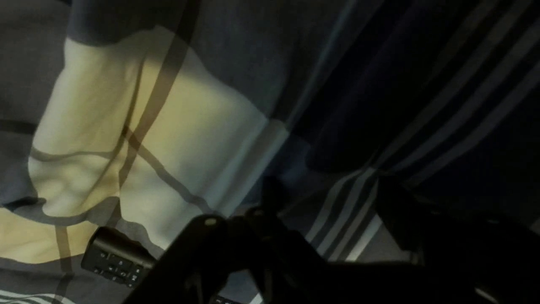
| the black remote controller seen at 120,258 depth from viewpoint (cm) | 29 |
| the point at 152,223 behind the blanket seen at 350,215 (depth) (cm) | 4 |
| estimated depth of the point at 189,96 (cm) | 16 |
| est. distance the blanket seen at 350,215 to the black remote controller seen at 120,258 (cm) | 23 |
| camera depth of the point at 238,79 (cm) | 15 |
